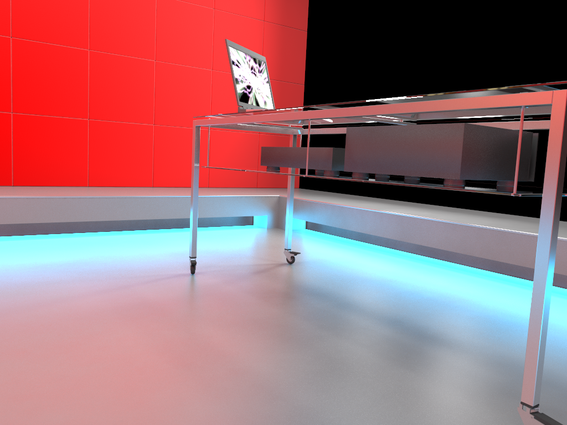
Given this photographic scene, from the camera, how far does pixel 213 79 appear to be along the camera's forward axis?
4.18 m

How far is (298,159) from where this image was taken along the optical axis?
1781mm

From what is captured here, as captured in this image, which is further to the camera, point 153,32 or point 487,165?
point 153,32

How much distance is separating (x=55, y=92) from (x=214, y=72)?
129 cm

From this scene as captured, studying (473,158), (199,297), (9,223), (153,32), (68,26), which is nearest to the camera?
(473,158)

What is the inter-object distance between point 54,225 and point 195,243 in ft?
4.34

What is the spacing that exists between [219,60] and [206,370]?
11.3 feet

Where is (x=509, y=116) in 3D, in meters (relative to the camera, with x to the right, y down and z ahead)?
(0.67, -0.29, 1.46)

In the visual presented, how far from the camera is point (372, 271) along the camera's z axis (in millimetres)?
2413

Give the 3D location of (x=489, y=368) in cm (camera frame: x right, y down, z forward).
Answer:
(55, 41, 131)

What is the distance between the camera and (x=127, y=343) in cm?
135

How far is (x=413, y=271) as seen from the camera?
96.8 inches

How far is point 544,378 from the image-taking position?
1256mm

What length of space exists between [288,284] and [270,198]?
1.66 m

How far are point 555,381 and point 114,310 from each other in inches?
51.7

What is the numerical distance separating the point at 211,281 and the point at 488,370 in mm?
1146

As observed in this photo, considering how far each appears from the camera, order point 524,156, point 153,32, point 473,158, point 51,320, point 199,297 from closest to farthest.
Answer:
point 473,158 → point 524,156 → point 51,320 → point 199,297 → point 153,32

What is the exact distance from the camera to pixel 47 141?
11.4ft

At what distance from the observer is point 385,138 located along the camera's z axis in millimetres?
1437

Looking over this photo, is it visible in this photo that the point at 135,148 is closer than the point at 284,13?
Yes

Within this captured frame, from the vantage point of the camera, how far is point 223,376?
118 centimetres

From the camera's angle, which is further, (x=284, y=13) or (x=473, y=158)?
(x=284, y=13)

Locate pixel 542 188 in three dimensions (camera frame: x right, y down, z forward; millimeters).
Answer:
(720, -67, 1365)
